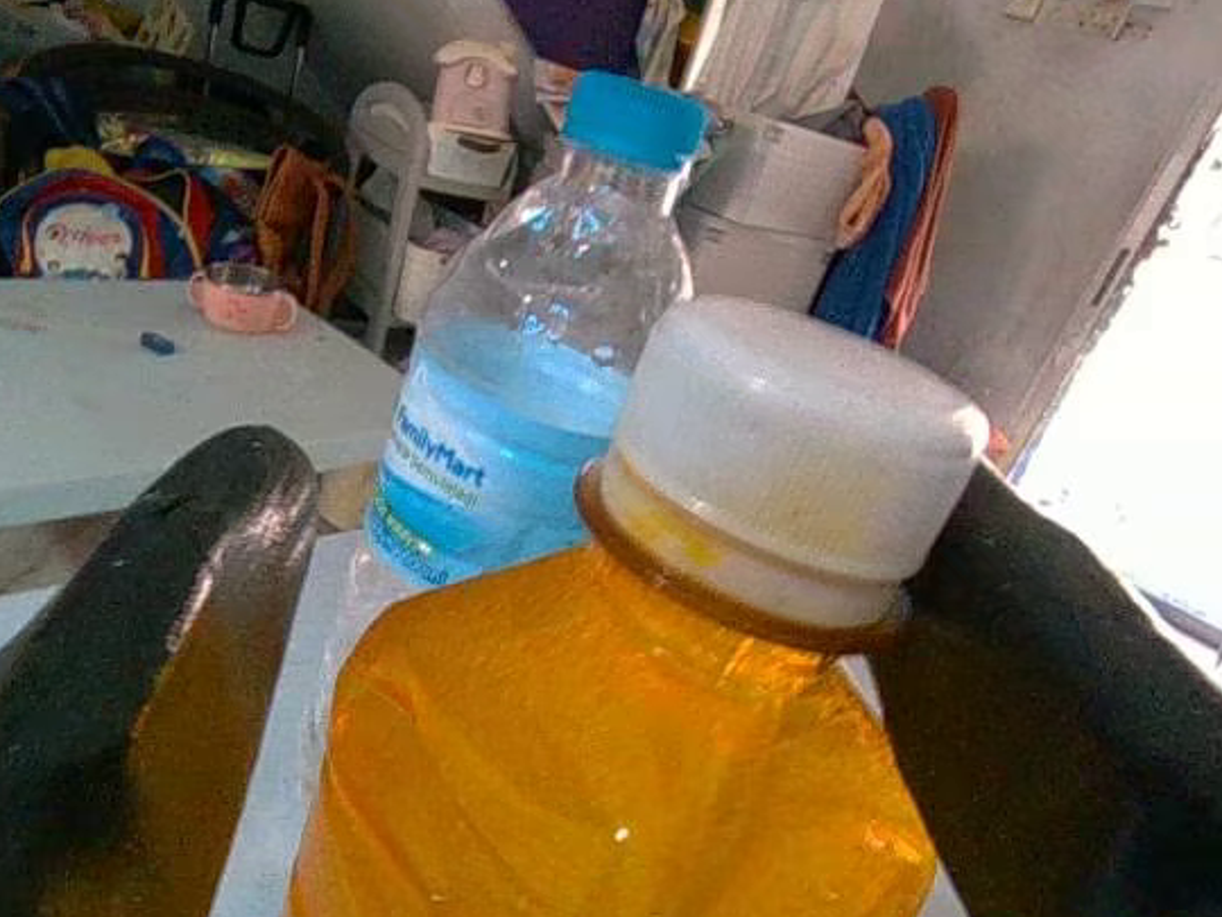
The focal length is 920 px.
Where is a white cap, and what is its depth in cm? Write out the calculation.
Position in the image: (809, 444)
Opposite edges: (630, 392), (937, 531)
Size in pixels = sqrt((937 - 630)**2 + (531 - 392)**2) = 337 px
True size ~ 2.7 cm
Depth = focal length * true size / size in pixels = 920 * 2.7 / 337 = 7.4 cm
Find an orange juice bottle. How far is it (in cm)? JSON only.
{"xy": [607, 766], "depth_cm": 7.6}
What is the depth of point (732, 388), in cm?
7.1
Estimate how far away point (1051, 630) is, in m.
0.07
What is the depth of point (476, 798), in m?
0.08
